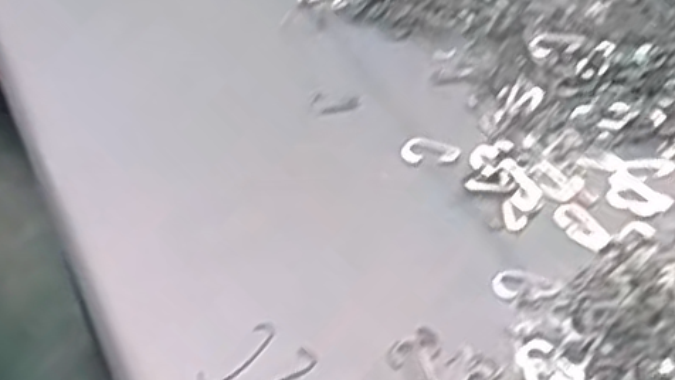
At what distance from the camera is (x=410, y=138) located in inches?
23.82

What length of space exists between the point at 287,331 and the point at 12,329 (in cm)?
112.4

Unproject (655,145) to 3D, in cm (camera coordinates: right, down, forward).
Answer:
(21.6, -3.1, 60.9)

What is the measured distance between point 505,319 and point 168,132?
0.282 metres

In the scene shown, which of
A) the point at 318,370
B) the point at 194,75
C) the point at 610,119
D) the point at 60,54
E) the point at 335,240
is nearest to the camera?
the point at 318,370

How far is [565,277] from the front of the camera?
528 millimetres

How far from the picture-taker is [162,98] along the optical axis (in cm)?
67.1

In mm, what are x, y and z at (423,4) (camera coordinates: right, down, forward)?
(66, -143, 681)

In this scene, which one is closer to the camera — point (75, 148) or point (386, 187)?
point (386, 187)

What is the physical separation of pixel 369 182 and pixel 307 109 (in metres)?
0.082

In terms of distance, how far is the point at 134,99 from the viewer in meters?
0.680

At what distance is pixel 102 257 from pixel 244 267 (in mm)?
90

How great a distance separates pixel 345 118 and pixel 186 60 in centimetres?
15.6

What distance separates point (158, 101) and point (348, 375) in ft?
0.948

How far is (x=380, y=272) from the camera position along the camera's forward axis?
1.744ft

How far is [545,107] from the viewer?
62.4 centimetres

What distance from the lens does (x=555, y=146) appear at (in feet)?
1.985

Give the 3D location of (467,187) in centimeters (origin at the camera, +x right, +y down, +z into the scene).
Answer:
(8.4, -0.1, 57.4)

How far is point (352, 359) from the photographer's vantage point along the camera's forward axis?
490 mm

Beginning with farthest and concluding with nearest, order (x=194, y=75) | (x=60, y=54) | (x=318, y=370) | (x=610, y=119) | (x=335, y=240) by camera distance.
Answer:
1. (x=60, y=54)
2. (x=194, y=75)
3. (x=610, y=119)
4. (x=335, y=240)
5. (x=318, y=370)

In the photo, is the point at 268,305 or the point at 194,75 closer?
the point at 268,305

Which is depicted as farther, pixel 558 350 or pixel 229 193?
pixel 229 193

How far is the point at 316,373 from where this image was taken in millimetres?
485
